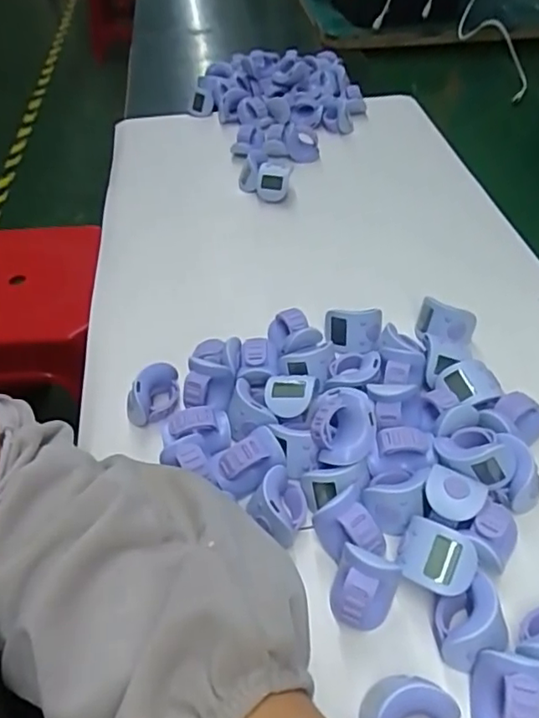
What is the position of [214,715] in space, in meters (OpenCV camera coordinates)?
(-0.018, 0.118, 0.191)

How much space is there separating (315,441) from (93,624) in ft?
0.491

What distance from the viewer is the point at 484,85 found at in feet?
2.962

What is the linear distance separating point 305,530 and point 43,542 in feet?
0.460

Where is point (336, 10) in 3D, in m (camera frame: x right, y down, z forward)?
(0.103, -0.533, 0.882)

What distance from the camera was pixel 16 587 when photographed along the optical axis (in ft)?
0.784

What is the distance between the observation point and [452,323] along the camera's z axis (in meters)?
0.403

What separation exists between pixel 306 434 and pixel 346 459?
2.9 centimetres

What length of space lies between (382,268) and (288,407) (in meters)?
0.498

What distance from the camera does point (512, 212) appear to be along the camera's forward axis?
3.830ft

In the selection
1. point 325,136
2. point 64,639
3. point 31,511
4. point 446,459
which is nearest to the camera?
point 64,639

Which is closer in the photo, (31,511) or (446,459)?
(31,511)

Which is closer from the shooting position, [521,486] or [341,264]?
[521,486]

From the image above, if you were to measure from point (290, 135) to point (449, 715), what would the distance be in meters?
0.516

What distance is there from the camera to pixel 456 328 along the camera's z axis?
0.406 metres

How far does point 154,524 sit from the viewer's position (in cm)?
25.8

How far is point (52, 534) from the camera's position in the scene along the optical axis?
0.816ft

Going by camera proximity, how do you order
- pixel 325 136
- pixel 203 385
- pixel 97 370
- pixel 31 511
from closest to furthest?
pixel 31 511
pixel 203 385
pixel 325 136
pixel 97 370

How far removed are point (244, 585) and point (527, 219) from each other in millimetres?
1169

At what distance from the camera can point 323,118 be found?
64.1cm

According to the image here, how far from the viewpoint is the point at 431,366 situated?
370mm

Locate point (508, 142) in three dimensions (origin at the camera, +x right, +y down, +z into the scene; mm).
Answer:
(421, -381, 1018)
